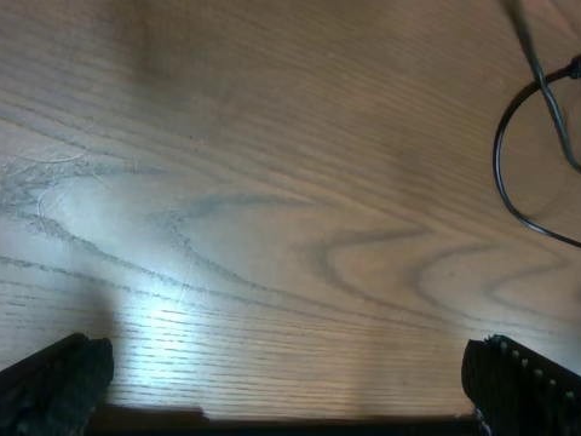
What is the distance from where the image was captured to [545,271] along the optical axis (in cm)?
39.9

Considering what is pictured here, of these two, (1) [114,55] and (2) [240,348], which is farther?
(2) [240,348]

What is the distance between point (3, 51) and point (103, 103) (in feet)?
0.167

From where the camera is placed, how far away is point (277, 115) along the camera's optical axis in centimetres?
25.5

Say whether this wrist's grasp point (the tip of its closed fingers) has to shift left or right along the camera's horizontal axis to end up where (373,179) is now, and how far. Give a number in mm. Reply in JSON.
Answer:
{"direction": "right", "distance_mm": 63}

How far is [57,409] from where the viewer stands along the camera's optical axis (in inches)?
3.19

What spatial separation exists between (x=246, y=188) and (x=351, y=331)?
0.162 metres

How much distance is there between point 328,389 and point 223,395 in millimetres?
97

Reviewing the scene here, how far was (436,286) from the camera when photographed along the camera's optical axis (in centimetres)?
35.4

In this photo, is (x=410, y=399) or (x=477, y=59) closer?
(x=477, y=59)

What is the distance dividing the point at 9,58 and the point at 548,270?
0.476m

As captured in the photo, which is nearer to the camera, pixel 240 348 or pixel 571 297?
pixel 240 348

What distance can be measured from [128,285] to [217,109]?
12.9cm

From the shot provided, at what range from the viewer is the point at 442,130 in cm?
30.0

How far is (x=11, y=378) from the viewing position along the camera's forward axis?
2.73 inches

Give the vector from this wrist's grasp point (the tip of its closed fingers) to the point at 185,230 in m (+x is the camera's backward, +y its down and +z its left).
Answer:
(-0.166, -0.025, 0.068)

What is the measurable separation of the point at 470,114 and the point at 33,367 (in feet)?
1.038

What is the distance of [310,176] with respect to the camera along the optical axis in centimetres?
27.7

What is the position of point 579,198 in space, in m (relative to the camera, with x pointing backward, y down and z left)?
(-0.378, -0.019, -0.280)

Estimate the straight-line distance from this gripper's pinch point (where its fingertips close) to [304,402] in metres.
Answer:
0.287

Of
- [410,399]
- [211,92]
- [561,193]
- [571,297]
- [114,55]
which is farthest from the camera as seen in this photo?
[571,297]

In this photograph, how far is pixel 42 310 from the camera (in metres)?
0.248

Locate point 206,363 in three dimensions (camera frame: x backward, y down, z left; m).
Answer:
(-0.302, 0.112, 0.065)

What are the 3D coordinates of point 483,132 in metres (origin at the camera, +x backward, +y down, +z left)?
(-0.314, -0.068, -0.155)

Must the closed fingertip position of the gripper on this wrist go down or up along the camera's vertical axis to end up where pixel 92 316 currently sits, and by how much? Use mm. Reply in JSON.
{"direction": "down", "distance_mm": 32}

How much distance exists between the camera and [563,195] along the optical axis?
0.369 m

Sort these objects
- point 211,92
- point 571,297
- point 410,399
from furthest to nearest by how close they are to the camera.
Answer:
point 571,297 > point 410,399 > point 211,92
